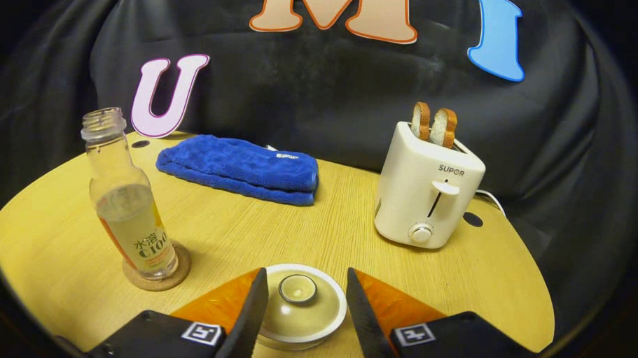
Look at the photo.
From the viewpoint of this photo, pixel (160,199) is 321 mm away.
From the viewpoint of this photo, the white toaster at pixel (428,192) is 264 mm away.
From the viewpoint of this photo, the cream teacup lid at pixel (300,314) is 132 mm away.
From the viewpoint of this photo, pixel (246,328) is 81 mm away.
